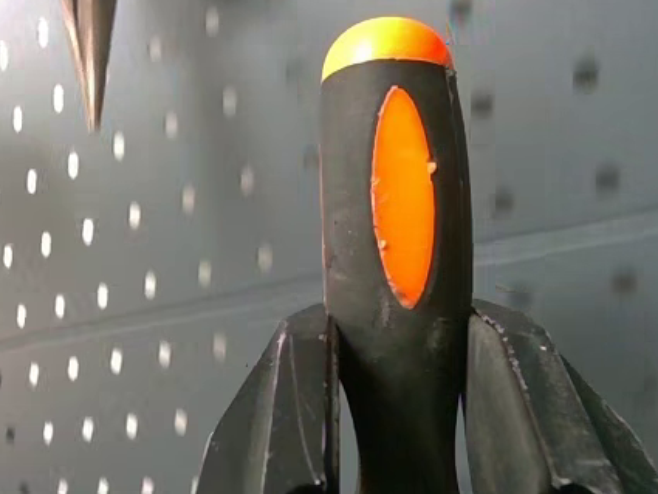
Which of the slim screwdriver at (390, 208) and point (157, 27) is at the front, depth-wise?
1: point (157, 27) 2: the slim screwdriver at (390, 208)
2

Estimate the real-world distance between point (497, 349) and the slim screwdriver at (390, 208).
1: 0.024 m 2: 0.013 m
1

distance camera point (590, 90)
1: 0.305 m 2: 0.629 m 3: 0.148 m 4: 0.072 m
3

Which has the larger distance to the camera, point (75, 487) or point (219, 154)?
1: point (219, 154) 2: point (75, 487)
2

